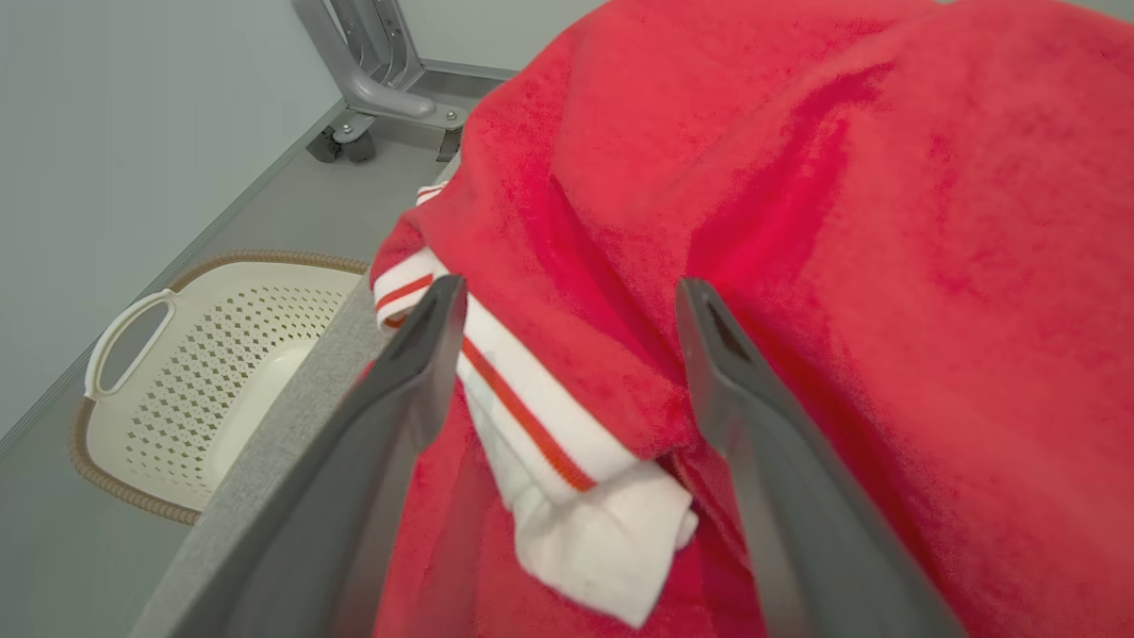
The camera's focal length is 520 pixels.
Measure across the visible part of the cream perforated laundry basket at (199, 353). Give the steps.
Physical size ≈ 24.5 cm
Opposite edges: (106, 490), (269, 251)
Size in pixels = √((269 − 106)² + (490 − 251)²) = 289 px
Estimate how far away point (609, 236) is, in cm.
12.6
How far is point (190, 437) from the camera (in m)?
0.534
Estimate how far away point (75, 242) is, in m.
0.532
